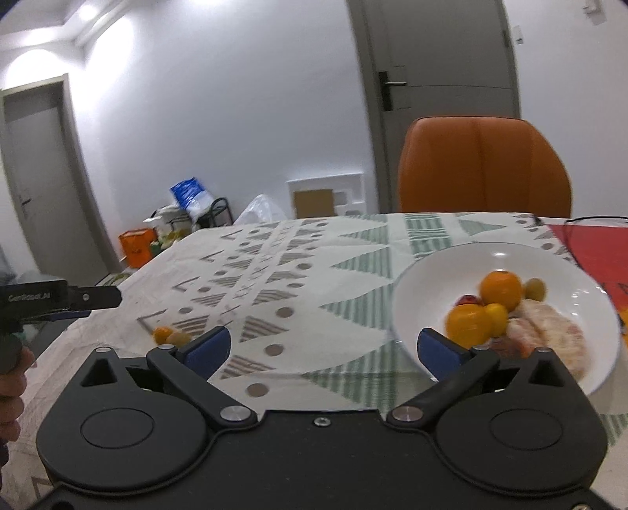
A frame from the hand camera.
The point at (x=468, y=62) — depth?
116.8 cm.
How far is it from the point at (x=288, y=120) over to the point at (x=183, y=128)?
79.4 cm.
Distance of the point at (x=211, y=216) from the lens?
178.5 cm.
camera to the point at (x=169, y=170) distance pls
193.2 cm.
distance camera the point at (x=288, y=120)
158.9 cm.
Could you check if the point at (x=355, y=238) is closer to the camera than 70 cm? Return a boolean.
True
